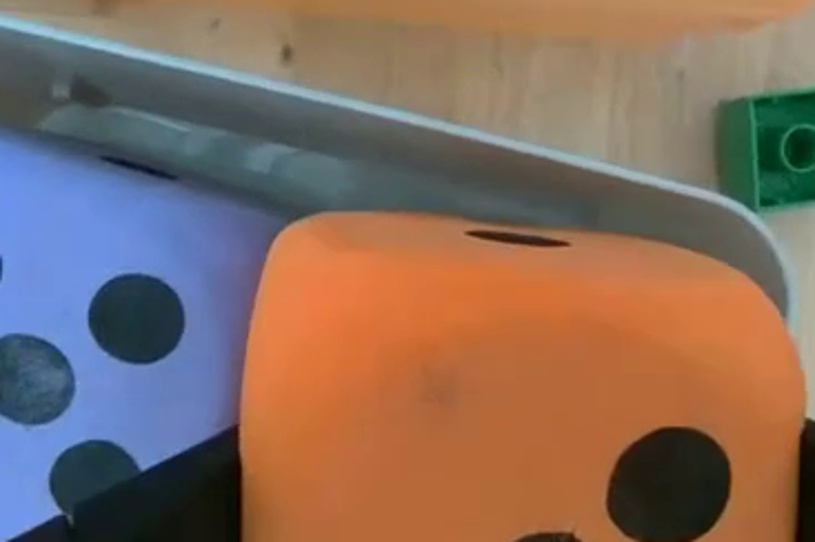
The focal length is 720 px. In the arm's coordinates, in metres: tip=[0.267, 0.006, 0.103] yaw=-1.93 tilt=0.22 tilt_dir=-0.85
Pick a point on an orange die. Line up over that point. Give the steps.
Orange die: at (511, 469)
Going straight down, the gripper lands at: (516, 443)
Error right in the image ≈ -0.005 m
Error up in the image ≈ 0.004 m
Image right, in the arm's axes = (cos(yaw), sin(yaw)) = (cos(-1.93), sin(-1.93)) = (-0.352, -0.936)
Image up, in the arm's axes = (-sin(yaw), cos(yaw)) = (0.936, -0.352)
Move = error right × image right + error up × image up = -0.005 × (-0.352, -0.936) + 0.004 × (0.936, -0.352) = (0.006, 0.003) m
Target = tip + move = (0.267, 0.006) + (0.006, 0.003) = (0.273, 0.009) m
Distance to move = √(0.006² + 0.003²) = 0.007 m
Lined up already (within 0.02 m)? 0.007 < 0.02, so yes
